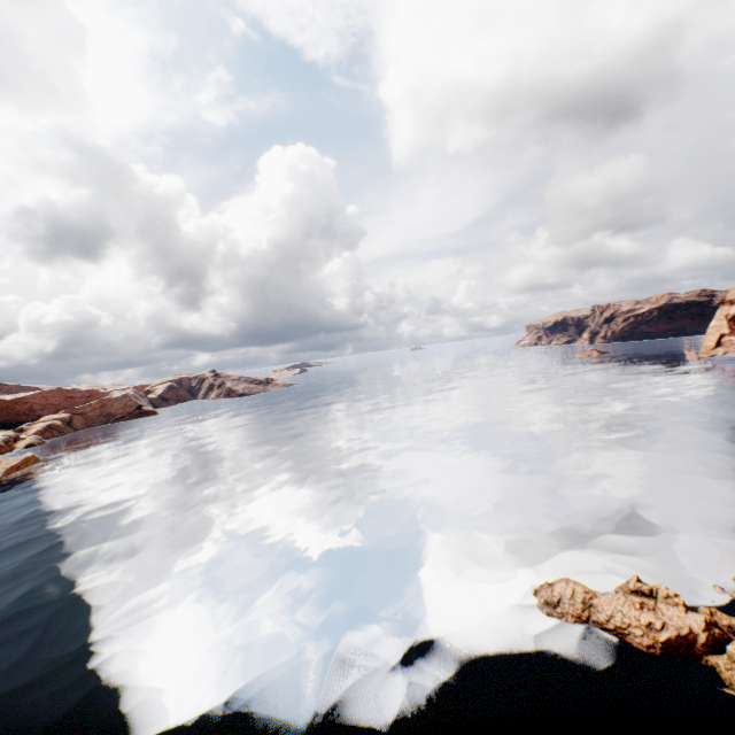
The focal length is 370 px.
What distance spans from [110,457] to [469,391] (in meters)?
63.5

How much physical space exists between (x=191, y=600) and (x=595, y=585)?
781 inches

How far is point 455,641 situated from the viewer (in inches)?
570

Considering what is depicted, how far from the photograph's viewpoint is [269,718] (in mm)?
12430

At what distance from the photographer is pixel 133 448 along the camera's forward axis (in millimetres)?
62312

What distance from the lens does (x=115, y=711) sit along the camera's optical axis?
44.2 ft

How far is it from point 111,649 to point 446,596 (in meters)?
15.3

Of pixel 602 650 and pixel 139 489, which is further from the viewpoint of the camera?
pixel 139 489

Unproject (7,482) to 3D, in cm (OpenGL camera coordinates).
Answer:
(-4926, -1579, -5028)

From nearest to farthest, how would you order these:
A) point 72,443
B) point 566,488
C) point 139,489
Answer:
point 566,488 → point 139,489 → point 72,443

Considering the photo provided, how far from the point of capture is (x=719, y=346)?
7569cm

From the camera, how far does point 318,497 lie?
30.5 m

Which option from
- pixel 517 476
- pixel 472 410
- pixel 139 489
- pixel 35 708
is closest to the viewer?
pixel 35 708

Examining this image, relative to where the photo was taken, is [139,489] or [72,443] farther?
[72,443]

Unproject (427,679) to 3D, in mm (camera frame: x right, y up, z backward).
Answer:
(2141, -11069, -13047)

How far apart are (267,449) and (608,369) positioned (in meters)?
70.8

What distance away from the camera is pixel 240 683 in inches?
548

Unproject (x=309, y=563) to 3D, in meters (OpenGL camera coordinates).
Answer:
(-3.34, -11.28, -21.17)

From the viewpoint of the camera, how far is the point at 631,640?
43.7 ft

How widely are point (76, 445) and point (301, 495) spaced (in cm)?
6809

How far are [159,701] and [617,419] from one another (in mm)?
45238

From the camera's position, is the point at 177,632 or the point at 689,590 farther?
the point at 177,632

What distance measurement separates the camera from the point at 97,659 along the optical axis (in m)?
16.1
